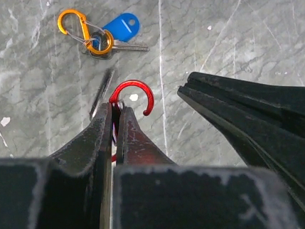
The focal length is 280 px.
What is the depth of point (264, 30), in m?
0.276
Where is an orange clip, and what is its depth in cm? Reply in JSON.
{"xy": [75, 23], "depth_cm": 24.1}
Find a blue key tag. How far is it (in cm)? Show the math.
Location: (121, 27)
Edge pixels: (113, 35), (138, 18)
Size in pixels = sqrt((138 - 113)**2 + (35 - 18)**2) = 30 px
Physical size ~ 2.7 cm
Distance = focal length * physical size / size in pixels = 280 * 2.7 / 30 = 25.2 cm
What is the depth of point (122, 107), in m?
0.145
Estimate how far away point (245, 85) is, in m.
0.103
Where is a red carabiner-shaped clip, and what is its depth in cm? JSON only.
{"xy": [150, 97], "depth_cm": 14.8}
